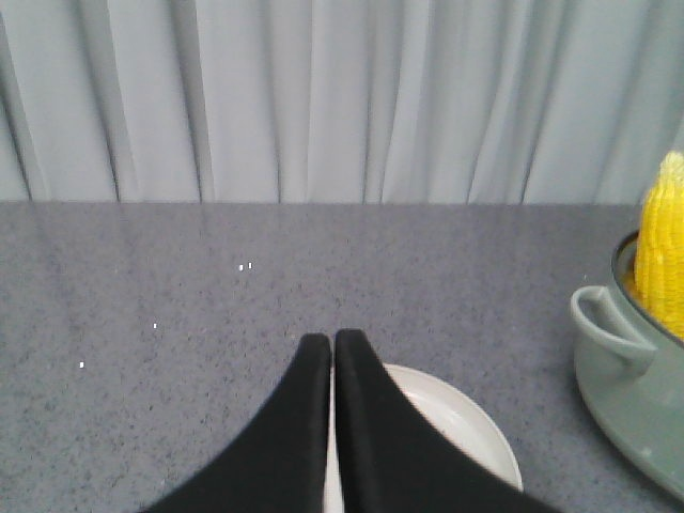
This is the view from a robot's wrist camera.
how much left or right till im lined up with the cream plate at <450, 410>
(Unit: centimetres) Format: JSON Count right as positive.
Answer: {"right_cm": 10.4}
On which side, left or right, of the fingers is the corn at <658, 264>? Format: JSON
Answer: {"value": "right"}
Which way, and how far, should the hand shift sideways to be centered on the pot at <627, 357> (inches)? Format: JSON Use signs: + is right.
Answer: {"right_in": 8.1}
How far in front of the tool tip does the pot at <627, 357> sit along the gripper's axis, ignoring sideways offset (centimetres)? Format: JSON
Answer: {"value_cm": 20.2}
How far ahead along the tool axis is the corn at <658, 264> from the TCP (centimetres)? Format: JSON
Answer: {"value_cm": 26.0}
